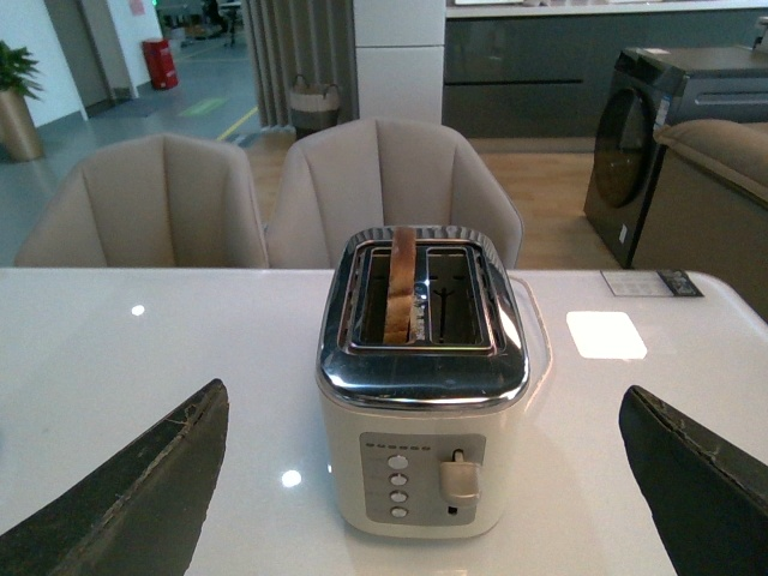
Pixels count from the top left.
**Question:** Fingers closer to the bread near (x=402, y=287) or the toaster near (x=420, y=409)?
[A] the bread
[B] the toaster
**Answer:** B

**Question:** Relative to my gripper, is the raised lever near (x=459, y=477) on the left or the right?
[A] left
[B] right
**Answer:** B

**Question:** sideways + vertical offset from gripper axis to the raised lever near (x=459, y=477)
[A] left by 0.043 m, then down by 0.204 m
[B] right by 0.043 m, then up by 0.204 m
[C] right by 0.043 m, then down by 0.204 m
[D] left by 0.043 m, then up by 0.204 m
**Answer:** C

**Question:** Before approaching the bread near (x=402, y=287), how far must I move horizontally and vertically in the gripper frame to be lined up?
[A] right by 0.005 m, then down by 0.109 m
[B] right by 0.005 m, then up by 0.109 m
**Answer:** A

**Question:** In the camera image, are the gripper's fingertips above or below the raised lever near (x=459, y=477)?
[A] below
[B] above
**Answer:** B

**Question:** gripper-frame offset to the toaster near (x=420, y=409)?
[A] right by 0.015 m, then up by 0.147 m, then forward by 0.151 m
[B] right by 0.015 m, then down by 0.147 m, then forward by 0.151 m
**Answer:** B

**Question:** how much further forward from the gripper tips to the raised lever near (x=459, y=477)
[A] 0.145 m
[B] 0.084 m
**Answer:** A

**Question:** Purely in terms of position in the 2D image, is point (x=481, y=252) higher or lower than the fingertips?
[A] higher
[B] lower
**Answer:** A

